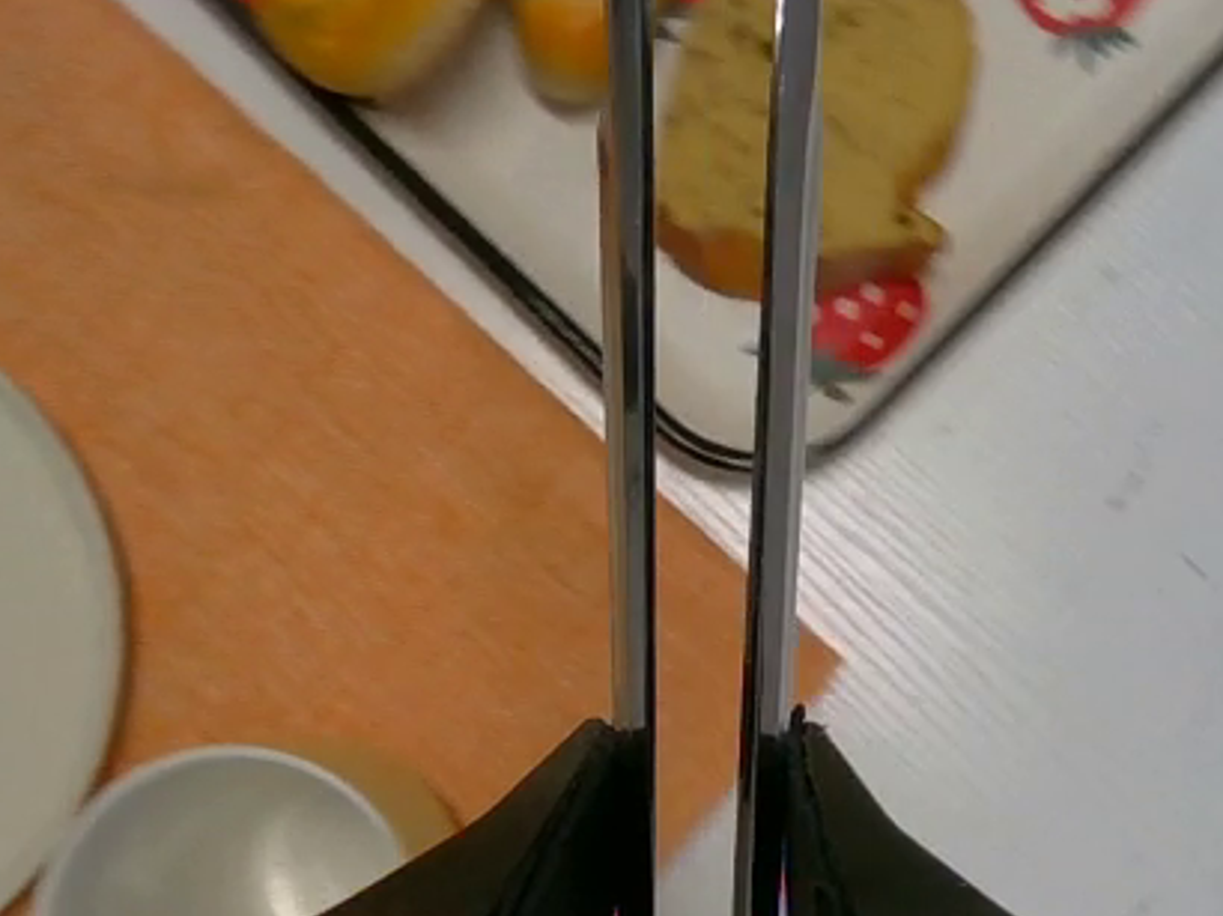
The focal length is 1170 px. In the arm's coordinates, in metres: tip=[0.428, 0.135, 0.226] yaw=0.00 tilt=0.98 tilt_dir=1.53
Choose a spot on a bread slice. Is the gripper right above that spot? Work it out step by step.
Bread slice: at (902, 49)
Going straight down, the gripper lands at: (689, 736)
Gap right in the picture ≈ 0.061 m
Gap up in the picture ≈ 0.205 m
Picture right, in the arm's axes = (cos(yaw), sin(yaw)) = (cos(0.00), sin(0.00)) = (1.000, 0.000)
Picture up, in the arm's axes = (-sin(yaw), cos(yaw)) = (0.000, 1.000)
Move = gap right × picture right + gap up × picture up = 0.061 × (1.000, 0.000) + 0.205 × (0.000, 1.000) = (0.061, 0.205) m
Target = tip + move = (0.428, 0.135) + (0.061, 0.205) = (0.489, 0.340) m
Length of the move = √(0.061² + 0.205²) = 0.214 m
Lined up (within 0.02 m)? 0.214 ≥ 0.02, so no
